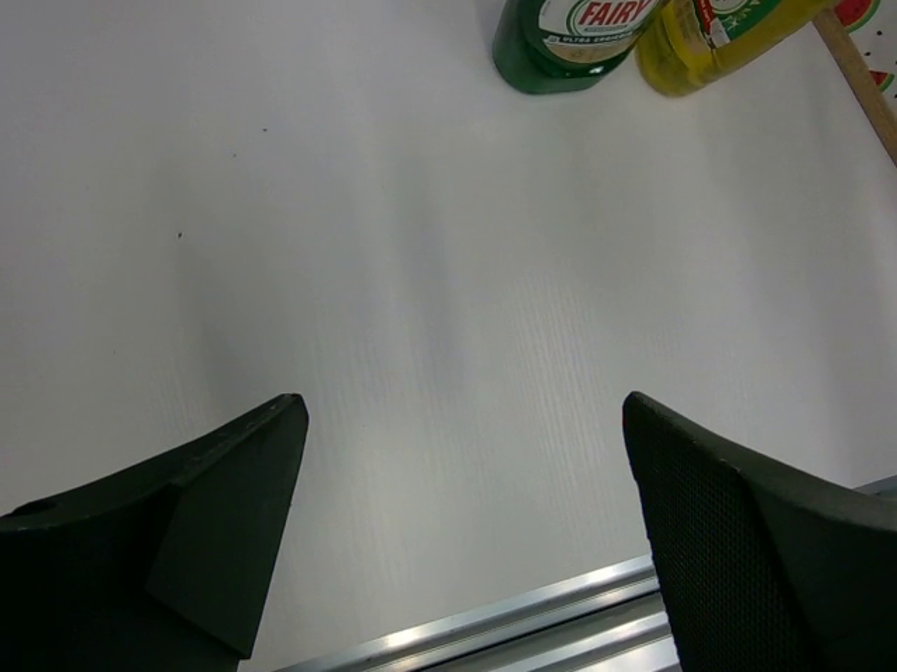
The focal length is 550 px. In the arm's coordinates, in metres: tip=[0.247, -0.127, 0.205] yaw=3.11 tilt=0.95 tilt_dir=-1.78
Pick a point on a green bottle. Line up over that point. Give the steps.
Green bottle: pixel (555, 45)
Going straight down, the gripper lands at: (389, 385)
Offset right in the picture ≈ 0.084 m
Offset up in the picture ≈ 0.189 m
Picture right, in the arm's axes = (cos(yaw), sin(yaw)) = (cos(3.11), sin(3.11)) = (-1.000, 0.032)
Picture up, in the arm's axes = (-sin(yaw), cos(yaw)) = (-0.032, -1.000)
Move = offset right · picture right + offset up · picture up = 0.084 · (-1.000, 0.032) + 0.189 · (-0.032, -1.000) = (-0.090, -0.186) m
Goal = tip + move = (0.247, -0.127) + (-0.090, -0.186) = (0.157, -0.313) m
Length of the move = √((-0.090)² + (-0.186)²) = 0.207 m
Lined up before moving (within 0.02 m)? 0.207 ≥ 0.02, so no
